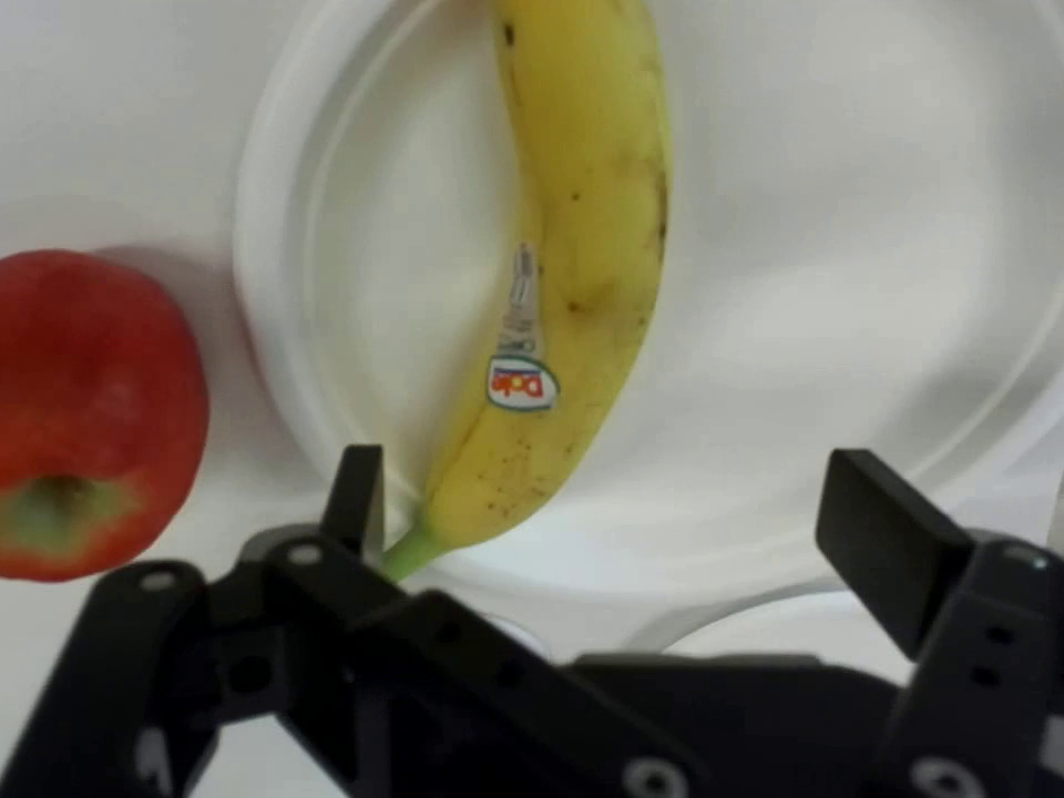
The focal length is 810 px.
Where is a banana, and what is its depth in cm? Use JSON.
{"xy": [579, 48], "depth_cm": 15.6}
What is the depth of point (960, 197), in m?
0.199
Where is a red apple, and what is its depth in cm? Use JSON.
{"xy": [47, 384], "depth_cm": 15.6}
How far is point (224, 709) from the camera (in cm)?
11.4
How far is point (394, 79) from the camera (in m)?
0.179
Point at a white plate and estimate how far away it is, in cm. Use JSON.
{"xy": [909, 267], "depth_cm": 21.0}
